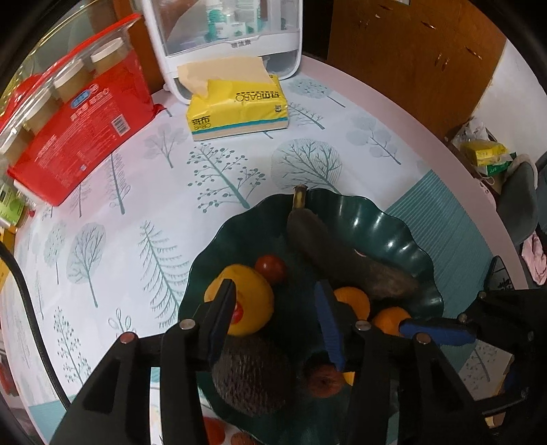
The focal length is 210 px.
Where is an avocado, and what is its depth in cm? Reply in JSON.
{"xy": [253, 377], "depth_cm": 10.5}
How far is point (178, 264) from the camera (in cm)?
19.9
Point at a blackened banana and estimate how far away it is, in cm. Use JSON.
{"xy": [328, 246], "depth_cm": 16.5}
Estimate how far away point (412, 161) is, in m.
0.252
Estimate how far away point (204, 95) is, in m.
0.221
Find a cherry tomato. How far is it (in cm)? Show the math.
Position in the image: (271, 269)
Endpoints: (260, 257), (284, 280)
Size in pixels = √((284 - 260)² + (280 - 257)²) = 33 px
Physical size ≈ 2.8 cm
Depth = focal length · physical size / size in pixels = 210 · 2.8 / 33 = 17.8 cm
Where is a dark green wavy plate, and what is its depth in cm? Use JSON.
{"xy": [393, 240], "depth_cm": 18.1}
